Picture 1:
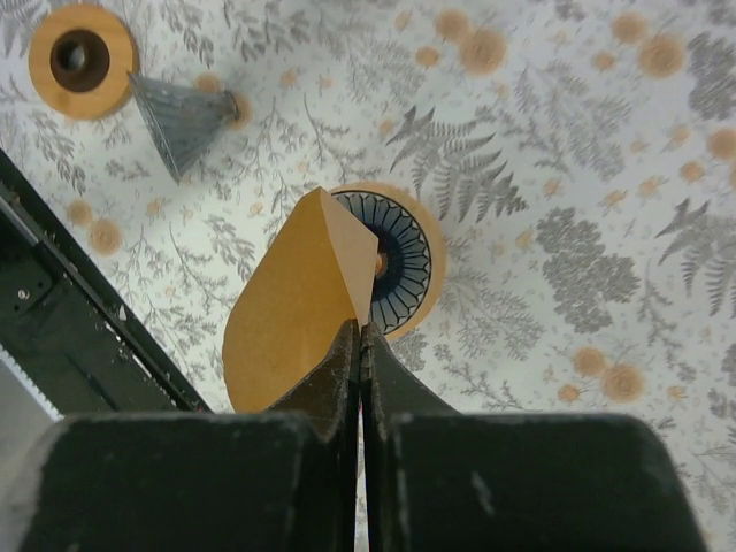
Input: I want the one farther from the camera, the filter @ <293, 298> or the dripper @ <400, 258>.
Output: the dripper
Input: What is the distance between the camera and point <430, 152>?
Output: 464 mm
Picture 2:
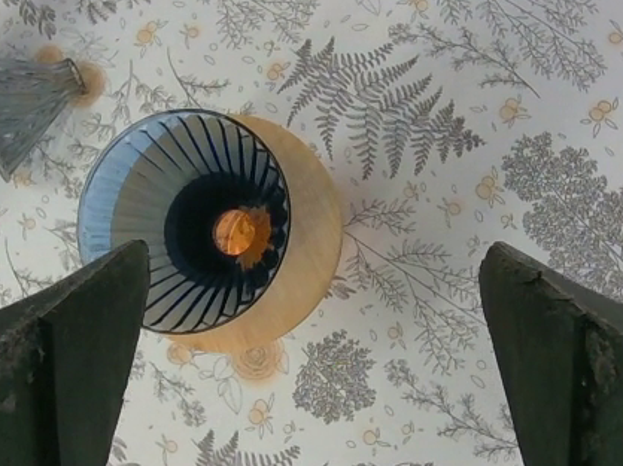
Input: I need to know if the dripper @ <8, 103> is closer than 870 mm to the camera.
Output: yes
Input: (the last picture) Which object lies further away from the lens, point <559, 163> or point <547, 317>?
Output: point <559, 163>
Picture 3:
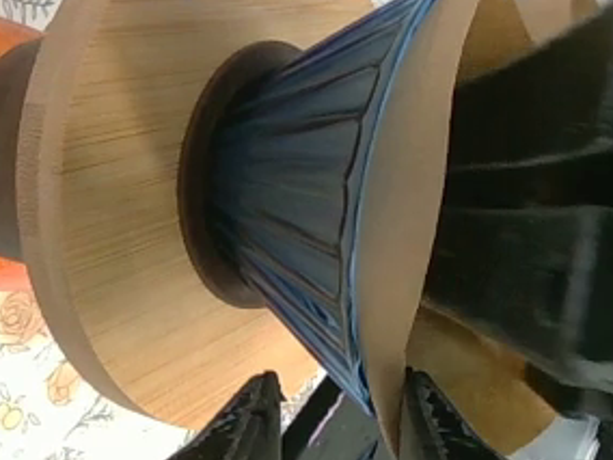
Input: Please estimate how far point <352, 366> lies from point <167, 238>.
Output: 52 mm
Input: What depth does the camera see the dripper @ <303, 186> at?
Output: 147 mm
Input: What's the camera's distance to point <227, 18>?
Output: 176 mm
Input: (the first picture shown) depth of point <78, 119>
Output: 490 mm
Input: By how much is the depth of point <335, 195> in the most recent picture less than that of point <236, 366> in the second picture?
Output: 294 mm
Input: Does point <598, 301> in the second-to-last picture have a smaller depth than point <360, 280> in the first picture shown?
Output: yes
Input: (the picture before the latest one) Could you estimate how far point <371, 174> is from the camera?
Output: 426 mm
